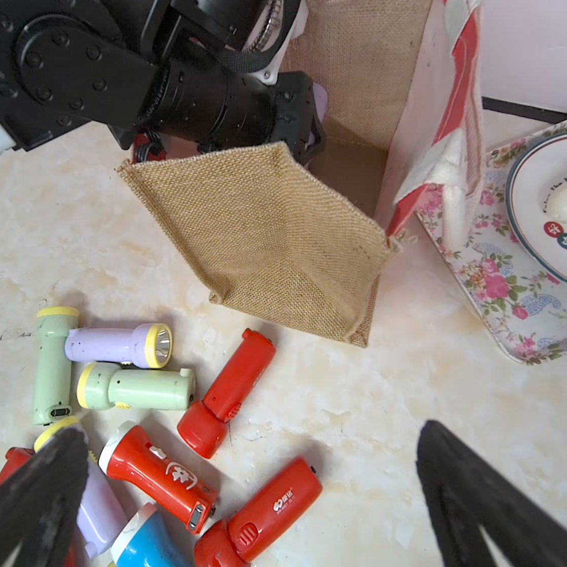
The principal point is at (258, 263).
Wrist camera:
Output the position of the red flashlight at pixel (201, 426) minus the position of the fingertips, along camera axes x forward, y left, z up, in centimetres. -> [23.5, 4.9, -10.7]
